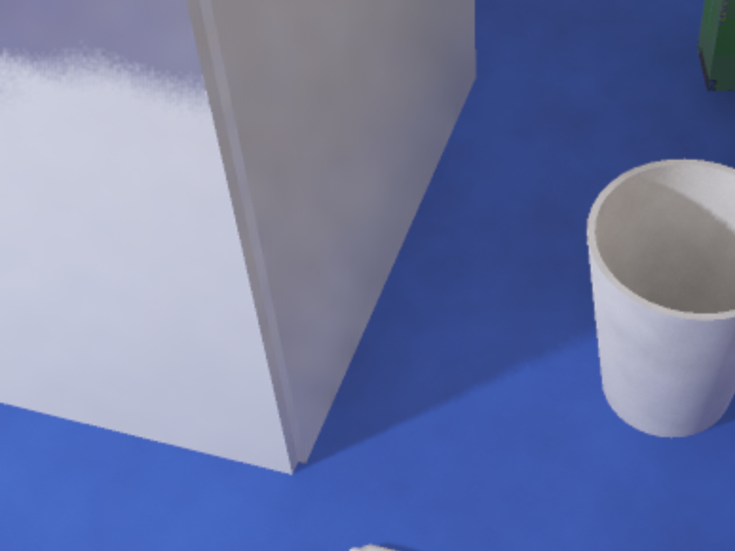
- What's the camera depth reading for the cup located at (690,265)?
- 53.8cm.
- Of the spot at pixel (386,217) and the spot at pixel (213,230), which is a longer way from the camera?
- The spot at pixel (386,217).
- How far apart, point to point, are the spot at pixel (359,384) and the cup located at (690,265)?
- 15.7cm.
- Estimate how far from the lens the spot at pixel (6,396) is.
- 57.1cm.
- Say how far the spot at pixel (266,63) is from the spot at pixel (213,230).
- 6.0cm.
